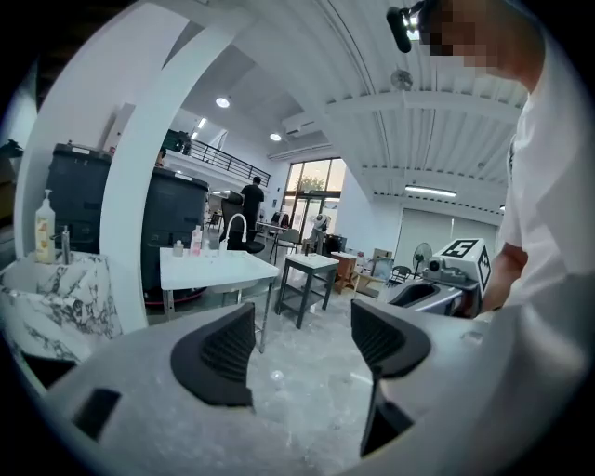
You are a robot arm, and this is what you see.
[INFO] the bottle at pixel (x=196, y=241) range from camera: 0.82 m
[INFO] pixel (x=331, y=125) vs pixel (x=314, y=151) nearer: pixel (x=331, y=125)
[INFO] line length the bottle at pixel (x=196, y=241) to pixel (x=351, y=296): 2.81 m
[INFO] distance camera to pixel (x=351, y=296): 2.66 m
